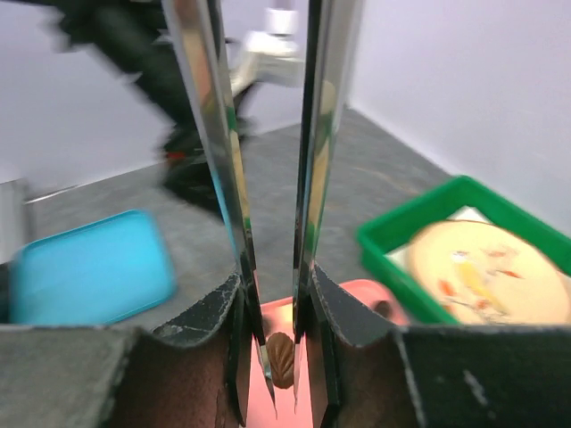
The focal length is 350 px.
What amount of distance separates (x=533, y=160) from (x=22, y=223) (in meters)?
0.823

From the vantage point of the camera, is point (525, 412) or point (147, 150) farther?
point (147, 150)

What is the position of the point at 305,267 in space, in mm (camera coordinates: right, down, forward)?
(6, 14, 93)

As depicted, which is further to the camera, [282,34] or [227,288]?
[282,34]

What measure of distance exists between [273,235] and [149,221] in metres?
0.199

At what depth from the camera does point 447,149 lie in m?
0.683

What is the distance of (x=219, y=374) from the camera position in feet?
0.199

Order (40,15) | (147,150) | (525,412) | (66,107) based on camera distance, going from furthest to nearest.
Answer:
(147,150), (66,107), (40,15), (525,412)

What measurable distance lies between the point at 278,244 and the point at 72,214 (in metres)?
0.345

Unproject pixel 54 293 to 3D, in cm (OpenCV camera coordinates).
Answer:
(-30.3, 10.5, 45.7)

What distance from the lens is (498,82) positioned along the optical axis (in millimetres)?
556

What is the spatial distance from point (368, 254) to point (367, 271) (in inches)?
1.69

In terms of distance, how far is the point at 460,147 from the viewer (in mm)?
655

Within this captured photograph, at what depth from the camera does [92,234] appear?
53.2cm

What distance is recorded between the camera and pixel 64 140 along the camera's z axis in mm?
628

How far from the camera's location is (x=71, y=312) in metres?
0.439

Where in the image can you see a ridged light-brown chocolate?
(283, 359)

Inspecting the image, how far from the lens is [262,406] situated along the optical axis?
0.365 m
